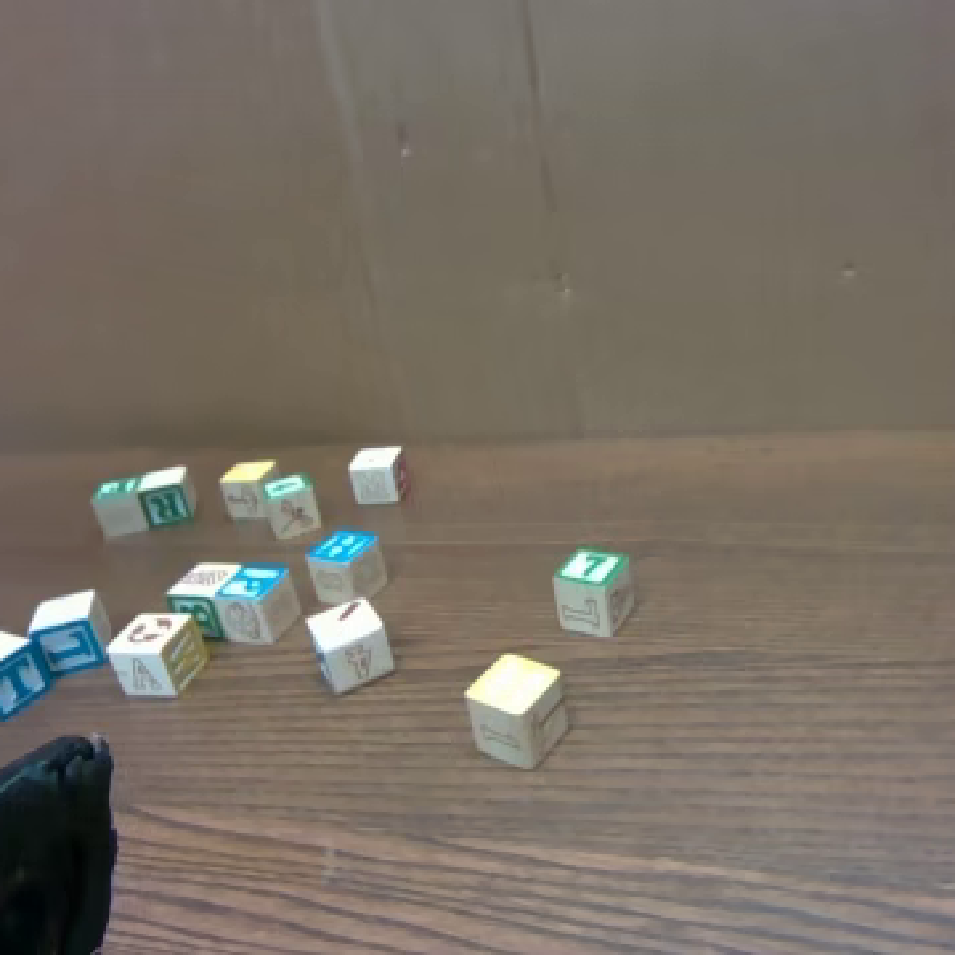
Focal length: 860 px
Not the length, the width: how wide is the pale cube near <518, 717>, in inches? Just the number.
1.7
